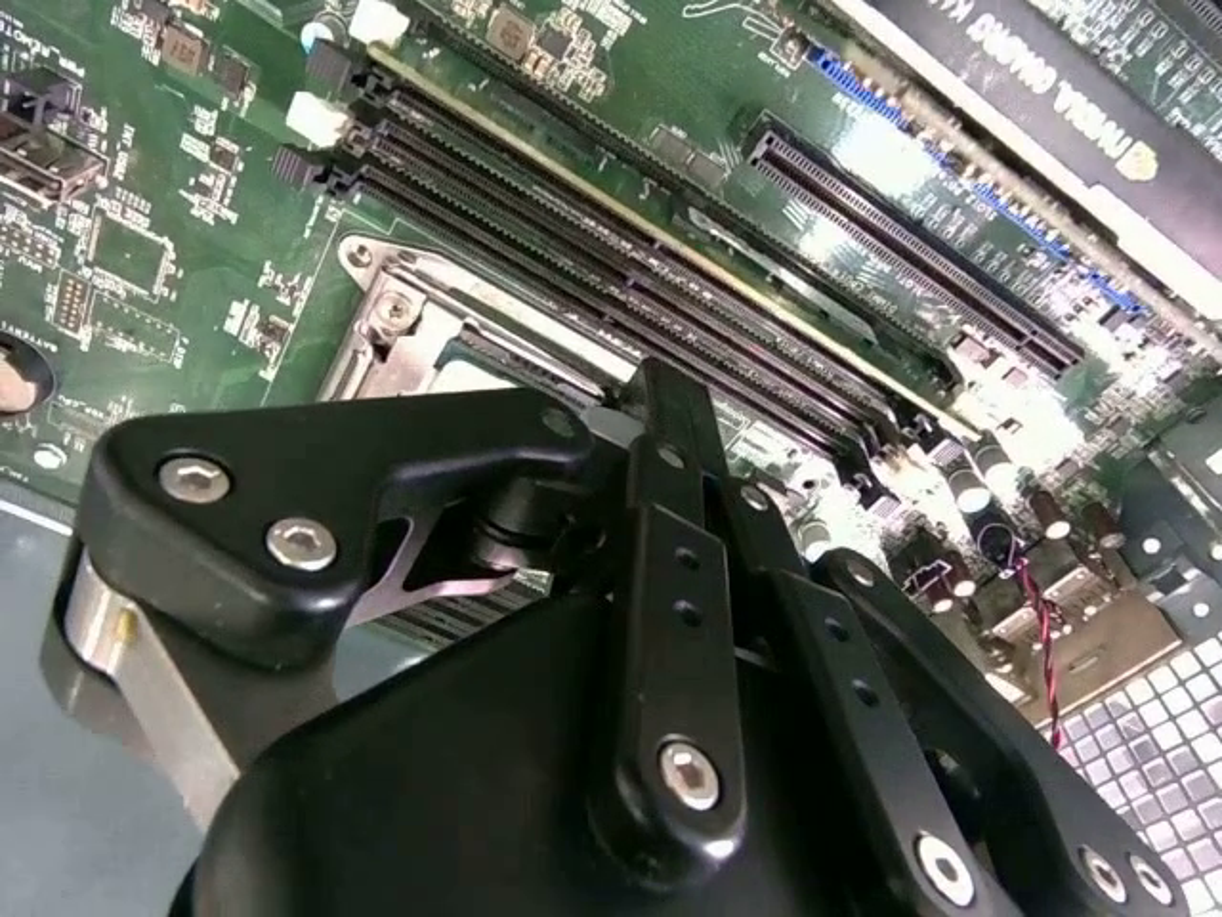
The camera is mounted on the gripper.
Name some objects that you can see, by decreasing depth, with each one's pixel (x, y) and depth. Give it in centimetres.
1. red and black wire: [1047, 612], 18.7 cm
2. green motherboard: [191, 276], 17.4 cm

